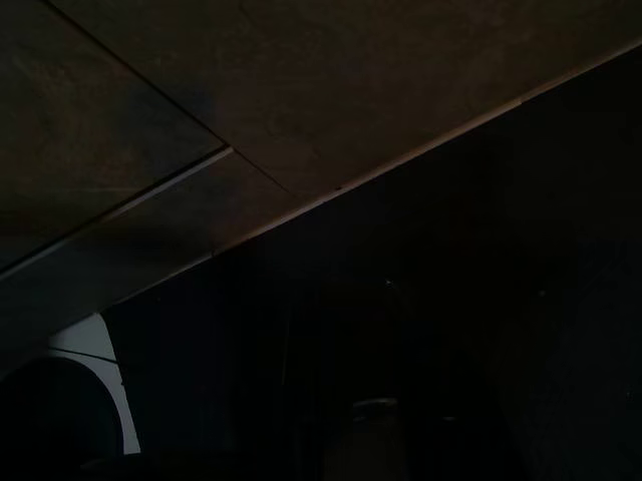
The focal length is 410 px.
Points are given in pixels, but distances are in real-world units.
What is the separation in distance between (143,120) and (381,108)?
23.4 centimetres

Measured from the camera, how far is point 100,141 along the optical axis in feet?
0.947

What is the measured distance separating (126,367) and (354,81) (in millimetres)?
655

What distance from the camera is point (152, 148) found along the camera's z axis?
32.1 cm

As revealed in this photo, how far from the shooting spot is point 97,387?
0.738m

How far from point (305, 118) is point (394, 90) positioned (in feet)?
0.307

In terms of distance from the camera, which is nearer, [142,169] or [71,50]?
[71,50]

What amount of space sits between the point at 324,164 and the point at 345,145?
3.9 cm

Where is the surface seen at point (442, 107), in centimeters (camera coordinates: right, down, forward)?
(14.6, -15.1, 48.3)

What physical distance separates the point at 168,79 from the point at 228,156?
0.125m

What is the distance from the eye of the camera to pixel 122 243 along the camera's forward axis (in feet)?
1.546

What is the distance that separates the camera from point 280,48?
0.895 feet

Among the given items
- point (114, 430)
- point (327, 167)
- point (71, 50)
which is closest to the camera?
point (71, 50)

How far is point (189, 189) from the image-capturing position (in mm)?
413

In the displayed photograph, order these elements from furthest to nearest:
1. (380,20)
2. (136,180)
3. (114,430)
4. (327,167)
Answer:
1. (114,430)
2. (327,167)
3. (136,180)
4. (380,20)

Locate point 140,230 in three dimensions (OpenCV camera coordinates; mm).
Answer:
(-203, -4, 462)

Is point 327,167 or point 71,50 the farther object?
point 327,167

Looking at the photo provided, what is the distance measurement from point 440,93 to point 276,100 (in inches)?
8.24

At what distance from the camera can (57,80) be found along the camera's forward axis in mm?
228

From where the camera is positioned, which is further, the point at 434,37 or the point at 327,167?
the point at 327,167

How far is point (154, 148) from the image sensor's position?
1.058ft

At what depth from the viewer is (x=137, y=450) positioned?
0.702 meters

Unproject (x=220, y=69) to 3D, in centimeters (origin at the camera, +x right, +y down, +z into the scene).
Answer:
(-6.6, -10.9, 26.9)
